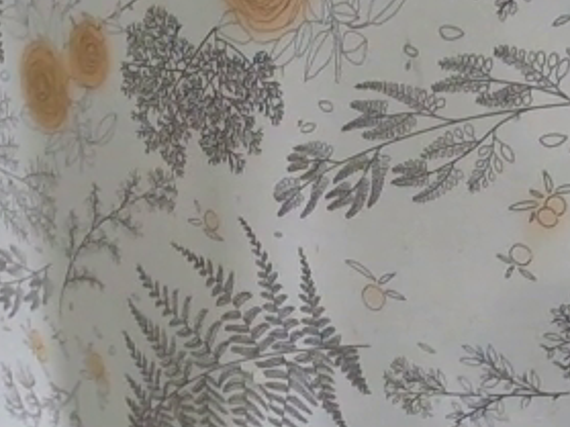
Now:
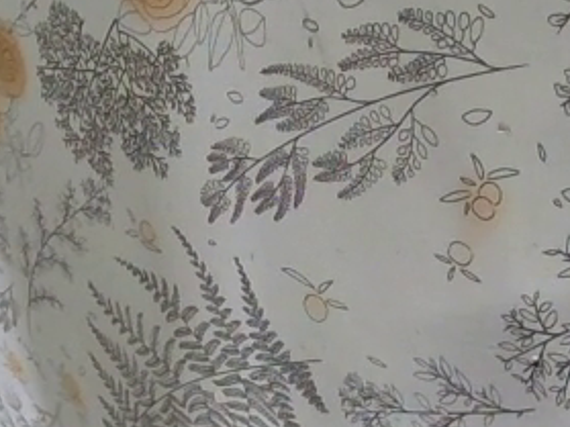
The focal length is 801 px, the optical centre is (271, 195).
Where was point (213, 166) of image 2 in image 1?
[292, 165]
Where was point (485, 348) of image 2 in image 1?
[531, 337]
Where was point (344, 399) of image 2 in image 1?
[388, 381]
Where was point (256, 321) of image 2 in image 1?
[310, 308]
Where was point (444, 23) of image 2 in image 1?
[534, 61]
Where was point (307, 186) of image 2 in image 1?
[383, 189]
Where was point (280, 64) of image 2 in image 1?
[375, 81]
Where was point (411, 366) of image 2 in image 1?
[459, 352]
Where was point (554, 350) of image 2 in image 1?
out of view
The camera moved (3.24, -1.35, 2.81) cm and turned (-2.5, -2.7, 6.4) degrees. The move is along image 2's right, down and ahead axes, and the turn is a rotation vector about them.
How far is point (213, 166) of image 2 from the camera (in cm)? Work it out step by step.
Match in image 1: (292, 165)
Lens distortion: small
Corrected for the turn = (292, 165) rotated by (2.5, 2.7, -6.4) degrees = (324, 126)
Shift in x = 324 - 213 = 111 px
Pixels from centre = 324 - 271 = 53 px
Depth = (focal length * move right - pixels from centre * move ahead) / shift = (801 * 3.24 - 53 * 2.81) / 111 = (2595.24 - 148.93) / 111 = 2446.31 / 111 = 22.0 cm
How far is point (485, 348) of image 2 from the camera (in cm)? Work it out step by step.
Match in image 1: (531, 337)
Lens distortion: small
Corrected for the turn = (531, 337) rotated by (2.5, 2.7, -6.4) degrees = (584, 271)
Shift in x = 584 - 485 = 99 px
Pixels from centre = 584 - 271 = 313 px
Depth = (focal length * move right - pixels from centre * move ahead) / shift = (801 * 3.24 - 313 * 2.81) / 99 = (2595.24 - 879.53) / 99 = 1715.71 / 99 = 17.3 cm
